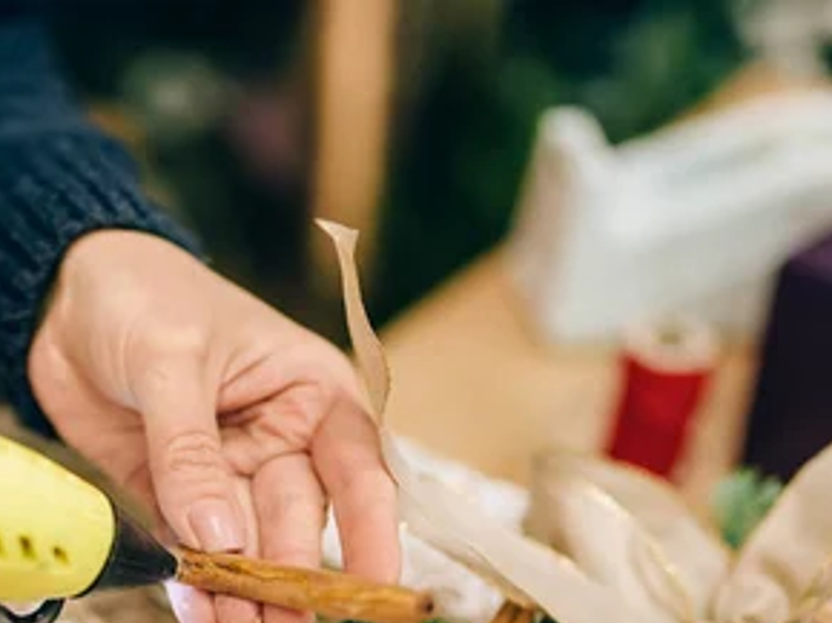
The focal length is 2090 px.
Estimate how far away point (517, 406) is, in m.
0.92
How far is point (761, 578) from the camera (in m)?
0.64
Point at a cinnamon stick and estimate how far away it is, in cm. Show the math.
Position in the image: (308, 589)
Edge pixels: (182, 567), (434, 612)
Size in pixels = sqrt((434 - 182)^2 + (612 - 567)^2) = 256 px
Real size ≈ 7.4 cm
Distance from the camera = focal length * real size / size in pixels = 2090 * 7.4 / 256 = 60.4 cm
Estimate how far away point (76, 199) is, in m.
0.72
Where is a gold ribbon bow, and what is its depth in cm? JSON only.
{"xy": [755, 610], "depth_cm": 63.3}
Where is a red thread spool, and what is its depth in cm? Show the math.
Position in the image: (661, 391)
Edge pixels: (638, 466), (684, 320)
Size in pixels = sqrt((684 - 638)^2 + (466 - 320)^2) = 153 px
Real size ≈ 6.2 cm
Distance from the camera = focal length * real size / size in pixels = 2090 * 6.2 / 153 = 84.7 cm
